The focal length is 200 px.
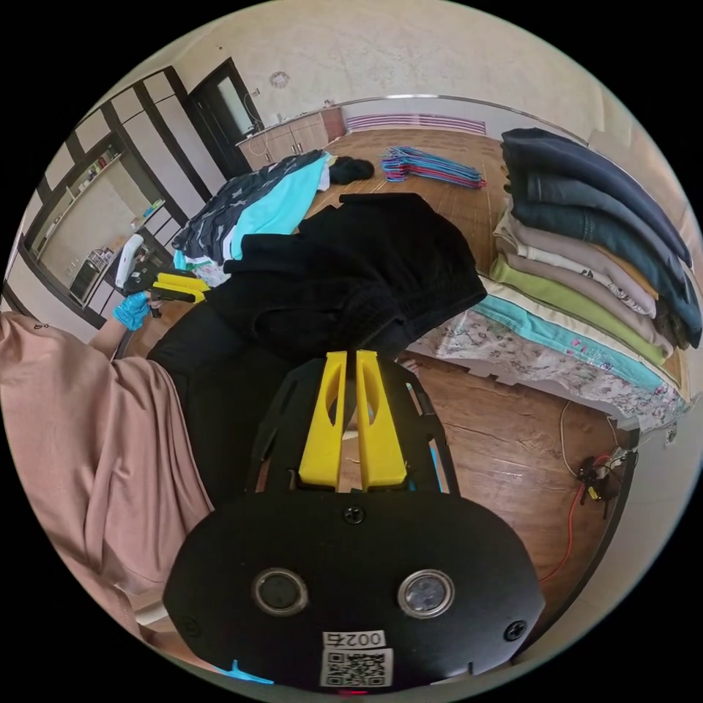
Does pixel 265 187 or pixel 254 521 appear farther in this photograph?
pixel 265 187

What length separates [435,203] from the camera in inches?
21.03

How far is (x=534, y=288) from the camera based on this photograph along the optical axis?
0.333 m

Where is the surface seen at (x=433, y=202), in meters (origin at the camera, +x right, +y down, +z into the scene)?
(0.259, -0.507, 0.537)

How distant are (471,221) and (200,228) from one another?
109.3 centimetres

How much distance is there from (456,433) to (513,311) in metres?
0.666

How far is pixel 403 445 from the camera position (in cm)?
6.8

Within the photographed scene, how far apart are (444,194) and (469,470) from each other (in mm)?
1136

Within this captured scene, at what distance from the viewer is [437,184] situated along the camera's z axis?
59.4 centimetres

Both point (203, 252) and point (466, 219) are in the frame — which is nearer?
point (466, 219)

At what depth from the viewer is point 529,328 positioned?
384 mm

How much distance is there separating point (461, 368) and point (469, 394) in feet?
0.440

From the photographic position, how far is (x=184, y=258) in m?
0.767

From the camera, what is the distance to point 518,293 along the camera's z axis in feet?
1.216

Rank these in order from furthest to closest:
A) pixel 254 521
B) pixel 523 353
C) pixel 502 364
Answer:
pixel 502 364
pixel 523 353
pixel 254 521

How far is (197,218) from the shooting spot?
72.9 centimetres

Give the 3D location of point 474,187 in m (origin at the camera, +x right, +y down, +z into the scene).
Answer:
(0.462, -0.652, 0.548)

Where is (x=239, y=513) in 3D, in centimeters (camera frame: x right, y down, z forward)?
(-3.2, 4.4, 4.1)

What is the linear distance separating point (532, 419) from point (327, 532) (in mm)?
1193

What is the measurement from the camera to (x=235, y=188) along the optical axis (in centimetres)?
79.3

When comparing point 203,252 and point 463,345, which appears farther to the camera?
point 203,252

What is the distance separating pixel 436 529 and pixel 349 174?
3.377ft

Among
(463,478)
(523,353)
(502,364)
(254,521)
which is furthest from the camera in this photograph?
(463,478)
